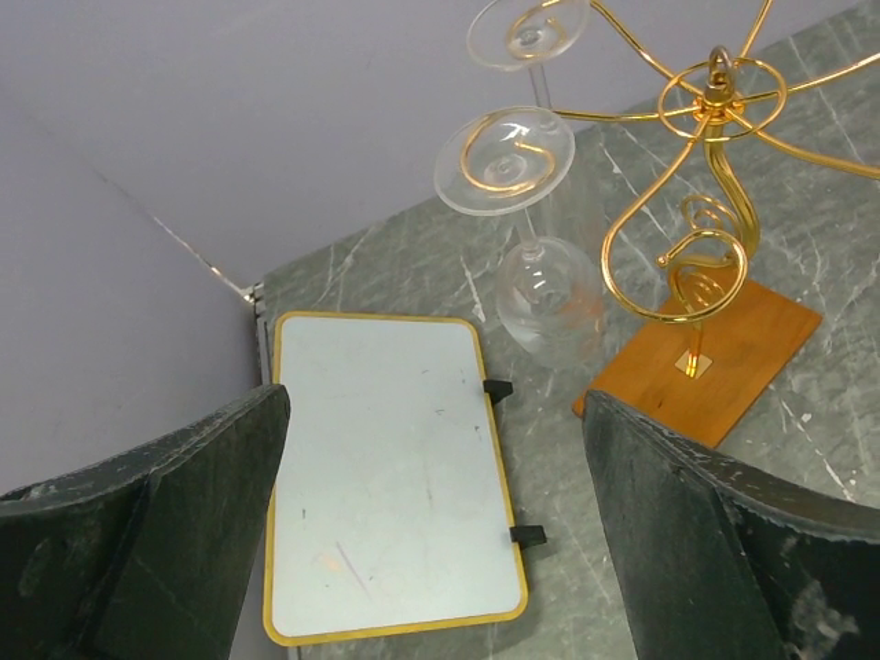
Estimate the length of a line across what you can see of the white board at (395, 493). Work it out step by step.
Physical span ≈ 29.3 cm
Edges: (395, 318), (395, 633)
Span in the image = 633 - 318 = 315 px
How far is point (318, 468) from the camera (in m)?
0.46
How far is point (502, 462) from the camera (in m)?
0.54
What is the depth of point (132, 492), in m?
0.08
